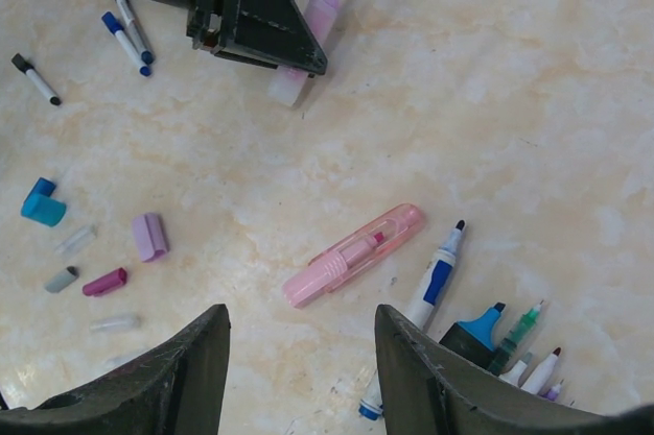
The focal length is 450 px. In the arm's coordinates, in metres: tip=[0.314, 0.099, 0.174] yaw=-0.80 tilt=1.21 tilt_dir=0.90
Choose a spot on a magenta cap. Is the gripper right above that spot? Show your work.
Magenta cap: pixel (107, 284)
Going straight down, the gripper lands at: (388, 359)
Offset right in the picture ≈ -0.234 m
Offset up in the picture ≈ 0.069 m
Picture right, in the arm's axes = (cos(yaw), sin(yaw)) = (cos(-0.80), sin(-0.80)) = (0.697, -0.717)
Picture up, in the arm's axes = (-sin(yaw), cos(yaw)) = (0.717, 0.697)
Move = offset right × picture right + offset up × picture up = -0.234 × (0.697, -0.717) + 0.069 × (0.717, 0.697) = (-0.114, 0.216) m
Target = tip + move = (0.314, 0.099) + (-0.114, 0.216) = (0.200, 0.315) m
Length of the move = √((-0.114)² + 0.216²) = 0.244 m
Lined up (within 0.02 m)? 0.244 ≥ 0.02, so no
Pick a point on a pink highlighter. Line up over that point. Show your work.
Pink highlighter: pixel (352, 256)
Going straight down, the gripper lands at: (388, 359)
Offset right in the picture ≈ -0.019 m
Offset up in the picture ≈ 0.068 m
Picture right, in the arm's axes = (cos(yaw), sin(yaw)) = (cos(-0.80), sin(-0.80)) = (0.697, -0.717)
Picture up, in the arm's axes = (-sin(yaw), cos(yaw)) = (0.717, 0.697)
Move = offset right × picture right + offset up × picture up = -0.019 × (0.697, -0.717) + 0.068 × (0.717, 0.697) = (0.036, 0.061) m
Target = tip + move = (0.314, 0.099) + (0.036, 0.061) = (0.350, 0.160) m
Length of the move = √(0.036² + 0.061²) = 0.071 m
Lined up to begin with (within 0.02 m)? 0.071 ≥ 0.02, so no
